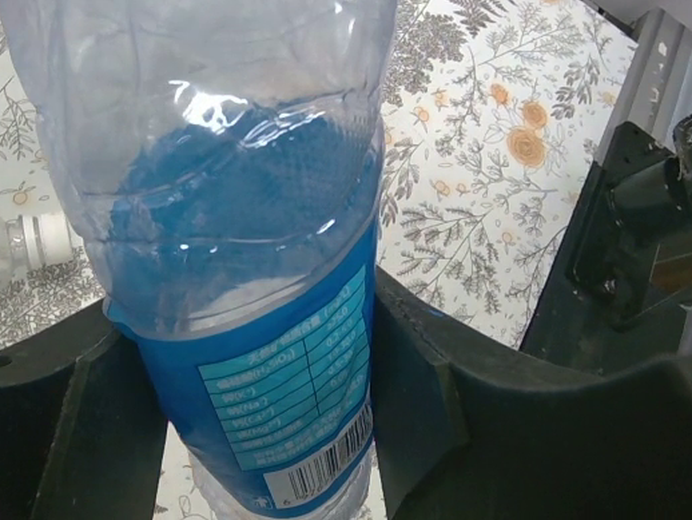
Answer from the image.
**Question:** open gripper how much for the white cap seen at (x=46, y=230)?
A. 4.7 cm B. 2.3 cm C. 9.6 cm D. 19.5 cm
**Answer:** B

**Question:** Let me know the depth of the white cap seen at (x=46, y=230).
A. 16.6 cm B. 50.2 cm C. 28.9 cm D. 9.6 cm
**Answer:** C

